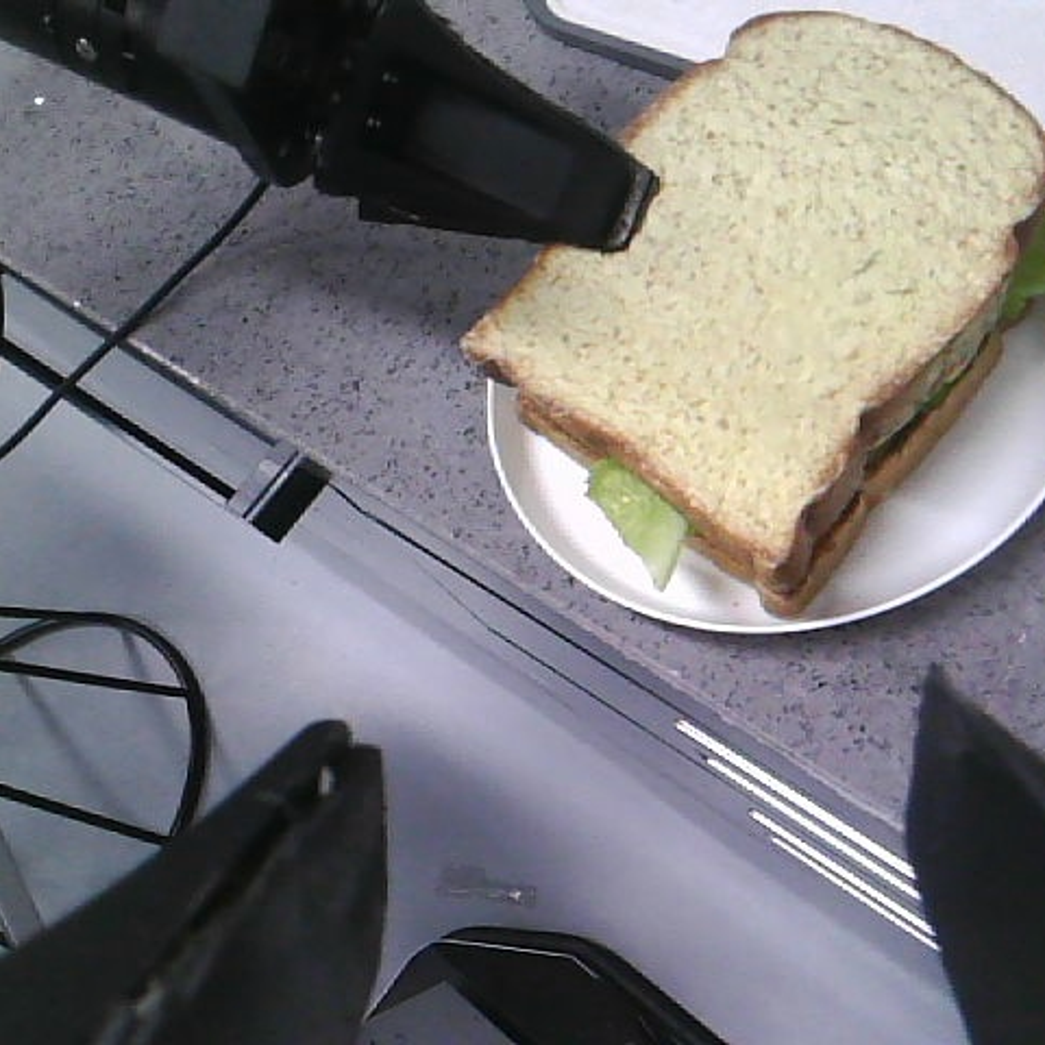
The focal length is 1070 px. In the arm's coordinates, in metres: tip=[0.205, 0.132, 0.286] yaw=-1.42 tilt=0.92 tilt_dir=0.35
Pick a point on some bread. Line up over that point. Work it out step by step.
Bread: pixel (810, 277)
Spot straight below the gripper: (827, 986)
Gap right in the image ~ 0.021 m
Gap up in the image ~ 0.158 m
Image right, in the arm's axes = (cos(yaw), sin(yaw)) = (cos(-1.42), sin(-1.42)) = (0.150, -0.989)
Image up, in the arm's axes = (-sin(yaw), cos(yaw)) = (0.989, 0.150)
Move = gap right * image right + gap up * image up = 0.021 * (0.150, -0.989) + 0.158 * (0.989, 0.150) = (0.159, 0.003) m
New position = tip + move = (0.205, 0.132) + (0.159, 0.003) = (0.364, 0.135) m
Length of the move = sqrt(0.159**2 + 0.003**2) = 0.159 m
Lined up to begin with (within 0.02 m)? 0.159 >= 0.02, so no
